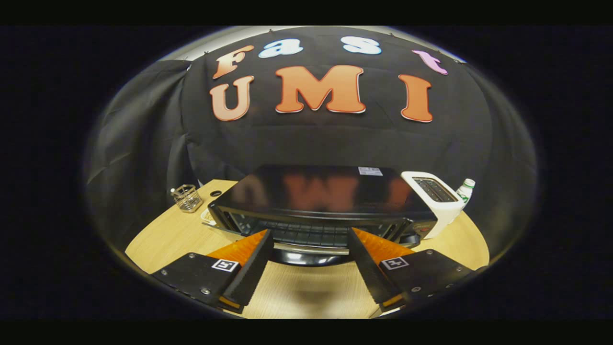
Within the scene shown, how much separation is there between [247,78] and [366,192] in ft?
2.110

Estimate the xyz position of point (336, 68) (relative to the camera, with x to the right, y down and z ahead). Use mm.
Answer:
(92, -437, 405)

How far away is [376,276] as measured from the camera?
0.068 meters

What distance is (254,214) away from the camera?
0.759ft

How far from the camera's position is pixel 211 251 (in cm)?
33.7

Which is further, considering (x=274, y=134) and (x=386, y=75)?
(x=274, y=134)

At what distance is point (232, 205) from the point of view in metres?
0.244

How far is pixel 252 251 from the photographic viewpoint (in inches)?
3.98

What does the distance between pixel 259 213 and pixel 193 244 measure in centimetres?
35.5

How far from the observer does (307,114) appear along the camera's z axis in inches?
20.87

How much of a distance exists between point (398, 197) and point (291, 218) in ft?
0.638

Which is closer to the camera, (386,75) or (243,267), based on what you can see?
(243,267)

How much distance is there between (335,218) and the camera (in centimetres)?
21.6

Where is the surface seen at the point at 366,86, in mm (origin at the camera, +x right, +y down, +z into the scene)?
(196, -368, 426)

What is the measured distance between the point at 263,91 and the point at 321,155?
1.232 feet

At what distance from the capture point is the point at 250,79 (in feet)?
1.558

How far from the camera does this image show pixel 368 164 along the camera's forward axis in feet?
1.909

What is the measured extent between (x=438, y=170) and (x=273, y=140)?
741mm

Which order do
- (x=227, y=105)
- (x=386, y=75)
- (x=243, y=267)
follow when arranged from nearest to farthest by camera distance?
1. (x=243, y=267)
2. (x=386, y=75)
3. (x=227, y=105)

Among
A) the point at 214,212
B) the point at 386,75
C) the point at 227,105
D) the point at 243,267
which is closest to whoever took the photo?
the point at 243,267

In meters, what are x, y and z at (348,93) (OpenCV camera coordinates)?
(0.133, -0.338, 0.456)

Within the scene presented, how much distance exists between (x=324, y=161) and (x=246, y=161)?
0.374 metres

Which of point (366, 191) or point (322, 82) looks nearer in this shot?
point (366, 191)
